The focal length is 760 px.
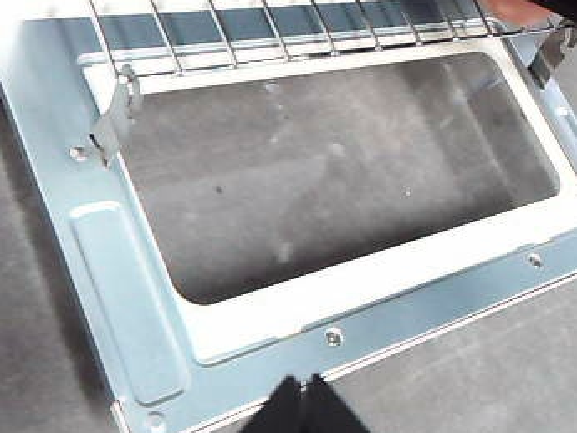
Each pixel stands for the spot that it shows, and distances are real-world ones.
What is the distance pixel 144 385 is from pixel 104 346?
1.8 centimetres

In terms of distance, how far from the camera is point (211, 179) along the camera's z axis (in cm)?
34.3

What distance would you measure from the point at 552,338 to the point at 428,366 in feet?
0.280

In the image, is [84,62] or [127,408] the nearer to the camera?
[127,408]

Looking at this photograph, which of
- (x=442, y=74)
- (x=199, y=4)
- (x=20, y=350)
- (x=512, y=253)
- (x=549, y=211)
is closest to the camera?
(x=20, y=350)

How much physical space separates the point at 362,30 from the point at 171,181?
0.132m

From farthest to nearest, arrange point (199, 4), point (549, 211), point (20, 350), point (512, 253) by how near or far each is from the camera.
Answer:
point (549, 211) > point (512, 253) > point (199, 4) > point (20, 350)

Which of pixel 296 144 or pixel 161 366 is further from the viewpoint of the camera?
pixel 296 144

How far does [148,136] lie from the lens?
0.338m

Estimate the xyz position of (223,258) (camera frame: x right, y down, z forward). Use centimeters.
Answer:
(-2.8, 1.8, 32.9)

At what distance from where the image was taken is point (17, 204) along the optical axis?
0.978 feet

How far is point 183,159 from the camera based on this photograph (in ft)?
1.120

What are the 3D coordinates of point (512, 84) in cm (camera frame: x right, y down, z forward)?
(12.9, -7.6, 43.4)

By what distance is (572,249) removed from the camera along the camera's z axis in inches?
15.17

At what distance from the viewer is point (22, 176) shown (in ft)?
0.999

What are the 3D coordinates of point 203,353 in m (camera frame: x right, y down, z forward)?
(-0.030, 0.048, 0.268)

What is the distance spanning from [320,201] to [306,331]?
9.3 cm

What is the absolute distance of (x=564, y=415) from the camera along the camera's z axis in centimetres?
38.0

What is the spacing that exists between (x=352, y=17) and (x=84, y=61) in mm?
150

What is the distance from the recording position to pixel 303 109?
0.387m

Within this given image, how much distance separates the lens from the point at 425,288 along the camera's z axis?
327mm

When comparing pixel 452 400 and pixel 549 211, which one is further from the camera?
pixel 549 211

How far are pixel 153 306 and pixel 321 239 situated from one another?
4.45 inches
